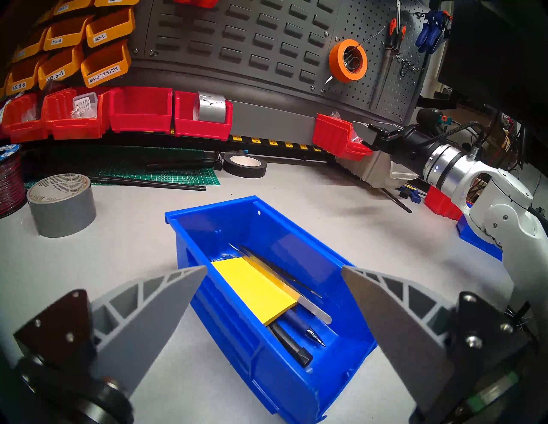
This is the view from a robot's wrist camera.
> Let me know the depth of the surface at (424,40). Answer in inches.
20.8 in
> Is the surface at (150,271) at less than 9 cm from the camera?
no
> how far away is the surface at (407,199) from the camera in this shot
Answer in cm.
65.1 cm
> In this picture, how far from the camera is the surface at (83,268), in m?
0.186 m
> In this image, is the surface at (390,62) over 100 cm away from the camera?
no
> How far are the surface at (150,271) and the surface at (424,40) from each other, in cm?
94.9 cm
